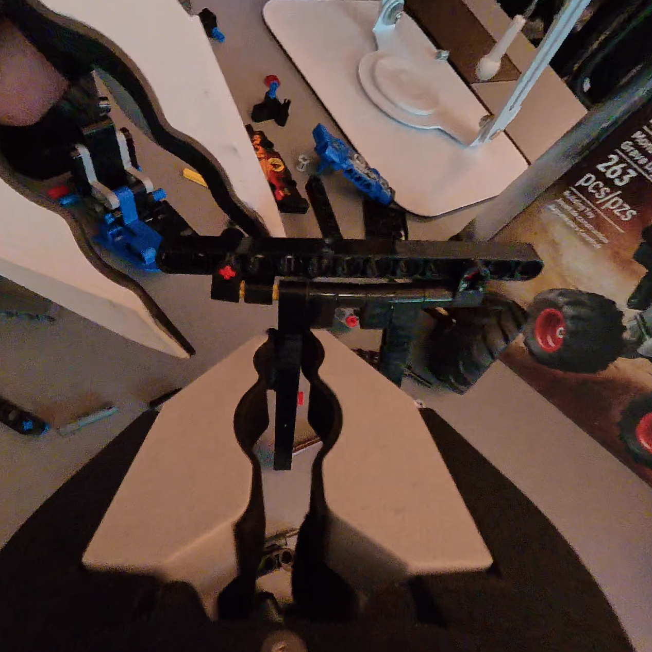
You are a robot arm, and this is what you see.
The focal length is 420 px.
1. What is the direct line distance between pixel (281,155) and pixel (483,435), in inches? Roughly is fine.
9 in
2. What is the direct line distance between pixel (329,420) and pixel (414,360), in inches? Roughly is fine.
6 in
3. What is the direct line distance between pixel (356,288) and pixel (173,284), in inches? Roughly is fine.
5 in
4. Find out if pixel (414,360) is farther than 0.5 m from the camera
No
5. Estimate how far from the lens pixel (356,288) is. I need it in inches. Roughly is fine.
5 in
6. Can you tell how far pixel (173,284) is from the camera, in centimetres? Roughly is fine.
21 cm
